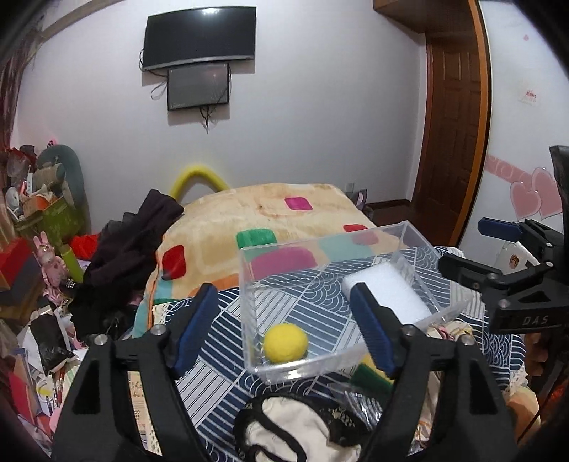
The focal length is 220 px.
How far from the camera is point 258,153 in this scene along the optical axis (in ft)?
4.877

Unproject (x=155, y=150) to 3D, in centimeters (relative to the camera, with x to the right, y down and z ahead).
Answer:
(-86.9, -53.0, 121.3)

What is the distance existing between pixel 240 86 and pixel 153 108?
0.600m

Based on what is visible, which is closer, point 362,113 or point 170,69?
point 170,69

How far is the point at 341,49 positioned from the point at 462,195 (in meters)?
1.627

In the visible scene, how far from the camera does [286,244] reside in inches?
11.16

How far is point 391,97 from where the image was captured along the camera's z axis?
1.568 meters

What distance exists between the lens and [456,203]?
1578mm

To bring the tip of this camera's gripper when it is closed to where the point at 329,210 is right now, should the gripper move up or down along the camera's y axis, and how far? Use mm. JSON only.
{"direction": "up", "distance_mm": 102}

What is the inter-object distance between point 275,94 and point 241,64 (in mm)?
327

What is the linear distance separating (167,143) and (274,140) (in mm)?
753

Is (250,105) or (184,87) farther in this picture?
(250,105)

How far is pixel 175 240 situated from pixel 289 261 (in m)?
0.408

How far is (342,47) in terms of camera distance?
122.6 cm

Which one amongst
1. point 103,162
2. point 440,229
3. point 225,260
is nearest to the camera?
point 225,260

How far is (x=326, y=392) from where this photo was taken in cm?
18.5

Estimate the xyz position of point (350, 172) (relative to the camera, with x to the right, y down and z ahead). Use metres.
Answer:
(0.579, -0.499, 1.826)

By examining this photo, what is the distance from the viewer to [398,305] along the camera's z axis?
0.231 m

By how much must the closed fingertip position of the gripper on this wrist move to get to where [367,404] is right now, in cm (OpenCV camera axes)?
(7.8, 13.0, 1.5)

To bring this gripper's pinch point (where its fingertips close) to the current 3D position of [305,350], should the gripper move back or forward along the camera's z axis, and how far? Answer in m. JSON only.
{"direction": "forward", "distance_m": 0.076}

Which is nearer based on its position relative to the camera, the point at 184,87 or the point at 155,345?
the point at 155,345

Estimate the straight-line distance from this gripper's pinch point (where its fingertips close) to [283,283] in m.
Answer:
0.193

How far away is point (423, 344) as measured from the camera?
0.199 ft

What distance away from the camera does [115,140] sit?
41.51 inches

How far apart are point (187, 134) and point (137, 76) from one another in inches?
23.23

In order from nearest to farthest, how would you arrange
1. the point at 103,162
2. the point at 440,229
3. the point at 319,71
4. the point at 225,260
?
the point at 225,260 → the point at 103,162 → the point at 319,71 → the point at 440,229

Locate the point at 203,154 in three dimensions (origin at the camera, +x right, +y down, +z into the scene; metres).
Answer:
(-0.557, -0.510, 1.354)
